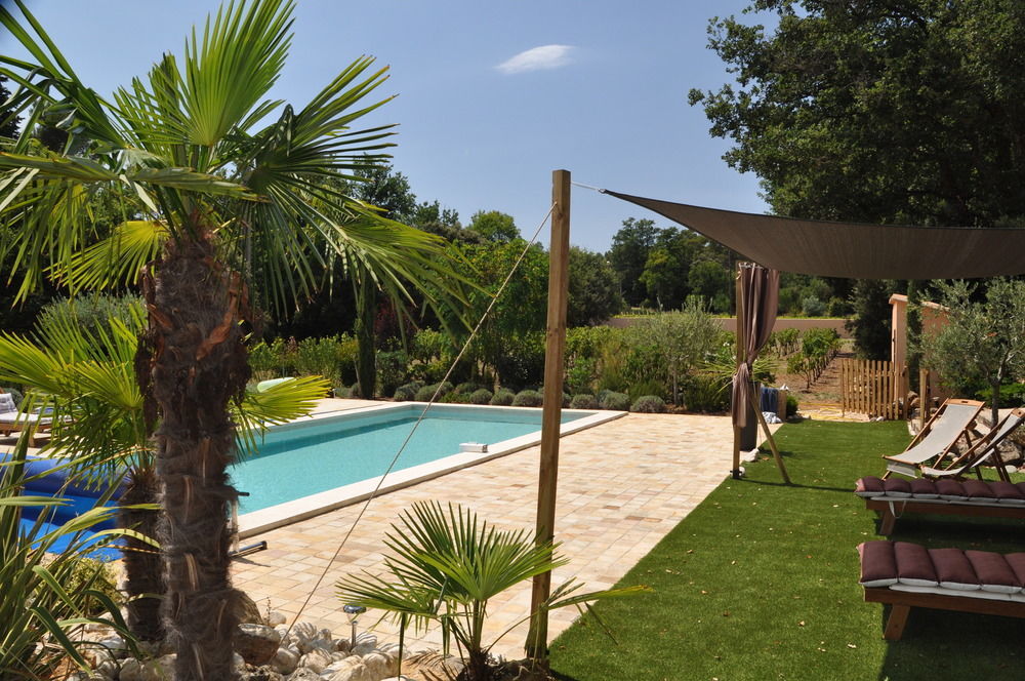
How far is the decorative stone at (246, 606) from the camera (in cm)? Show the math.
Edge pixels: (242, 590), (242, 624)
True span ≈ 17.4 cm
Span in pixels = 624 - 590 = 34 px
Focal length ≈ 760 px
Distance from the camera = focal length * true span / span in pixels = 760 * 17.4 / 34 = 388.9 cm
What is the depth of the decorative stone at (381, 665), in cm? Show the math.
Edge pixels: (362, 658), (395, 658)
True span ≈ 14.8 cm
Span in pixels = 395 - 362 = 33 px
Distance from the camera = focal length * true span / span in pixels = 760 * 14.8 / 33 = 340.8 cm
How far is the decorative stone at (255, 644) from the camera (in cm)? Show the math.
Edge pixels: (234, 641), (281, 641)
True span ≈ 22.1 cm
Span in pixels = 281 - 234 = 47 px
Distance from the camera = focal length * true span / span in pixels = 760 * 22.1 / 47 = 357.4 cm
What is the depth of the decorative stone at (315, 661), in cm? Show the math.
Edge pixels: (307, 668), (326, 650)
True span ≈ 12.4 cm
Span in pixels = sqrt((326 - 307)^2 + (668 - 650)^2) = 26 px
Distance from the camera = focal length * true span / span in pixels = 760 * 12.4 / 26 = 362.5 cm
